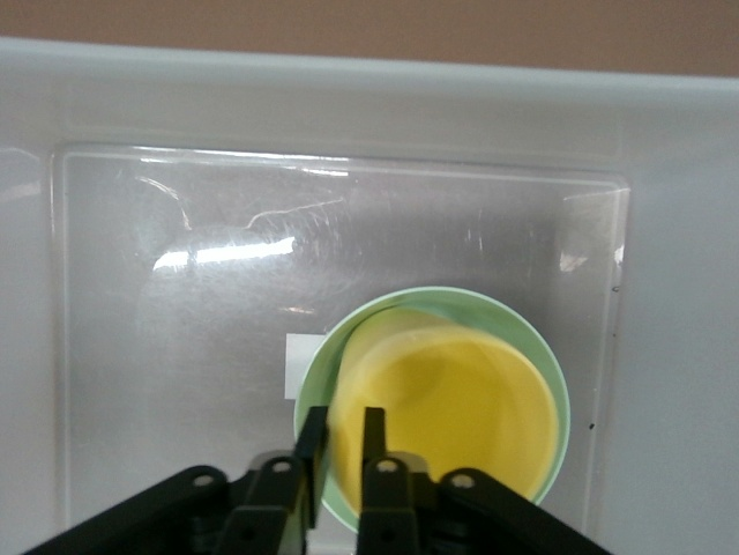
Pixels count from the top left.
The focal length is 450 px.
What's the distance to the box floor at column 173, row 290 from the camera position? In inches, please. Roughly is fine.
~9 in
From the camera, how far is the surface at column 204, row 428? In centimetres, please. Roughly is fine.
~24 cm
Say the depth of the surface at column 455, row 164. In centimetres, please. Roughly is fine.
~23 cm
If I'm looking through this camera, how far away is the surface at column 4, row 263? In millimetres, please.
~203 mm
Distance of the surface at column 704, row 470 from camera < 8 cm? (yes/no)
no
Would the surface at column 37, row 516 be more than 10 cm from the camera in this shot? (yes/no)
yes
